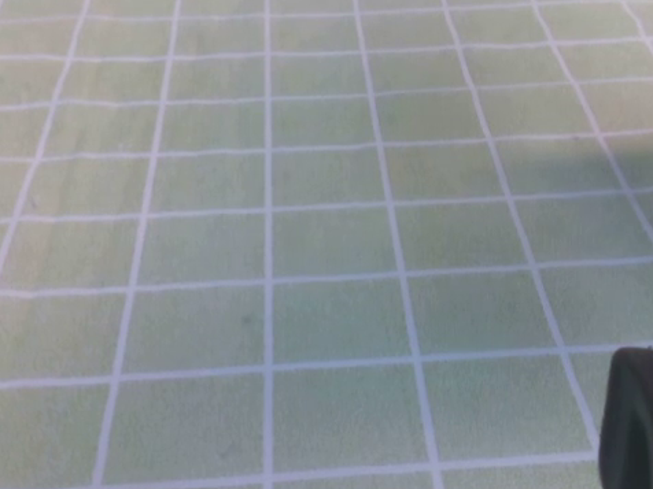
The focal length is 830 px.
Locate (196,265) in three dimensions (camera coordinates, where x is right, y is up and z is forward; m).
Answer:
(-0.047, -0.007, 0.302)

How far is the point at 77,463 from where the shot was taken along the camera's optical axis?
0.245 m

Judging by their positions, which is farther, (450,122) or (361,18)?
(361,18)

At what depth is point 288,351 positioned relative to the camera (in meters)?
0.271

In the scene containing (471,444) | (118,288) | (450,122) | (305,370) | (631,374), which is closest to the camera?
(631,374)

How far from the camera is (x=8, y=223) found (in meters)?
0.322

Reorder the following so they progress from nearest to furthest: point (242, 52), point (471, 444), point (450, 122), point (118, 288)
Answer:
point (471, 444)
point (118, 288)
point (450, 122)
point (242, 52)

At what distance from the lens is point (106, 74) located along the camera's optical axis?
1.297ft

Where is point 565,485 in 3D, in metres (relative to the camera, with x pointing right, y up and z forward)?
(0.067, -0.068, 0.232)

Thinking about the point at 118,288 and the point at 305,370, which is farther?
the point at 118,288

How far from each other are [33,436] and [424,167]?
0.176 meters

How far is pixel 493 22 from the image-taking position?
16.43 inches

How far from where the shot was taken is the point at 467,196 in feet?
1.057

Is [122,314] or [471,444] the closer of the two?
[471,444]

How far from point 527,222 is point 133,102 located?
0.606 feet

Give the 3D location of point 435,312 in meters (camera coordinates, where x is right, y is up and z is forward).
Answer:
(0.037, -0.023, 0.280)

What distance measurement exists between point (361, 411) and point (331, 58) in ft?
0.668

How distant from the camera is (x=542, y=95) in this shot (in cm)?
37.0

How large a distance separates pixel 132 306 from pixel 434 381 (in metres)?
0.107

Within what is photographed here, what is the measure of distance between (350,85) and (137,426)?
0.194 m

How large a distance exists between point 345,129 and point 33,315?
148mm

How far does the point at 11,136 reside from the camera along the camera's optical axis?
362 mm

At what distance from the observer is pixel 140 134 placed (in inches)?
14.18
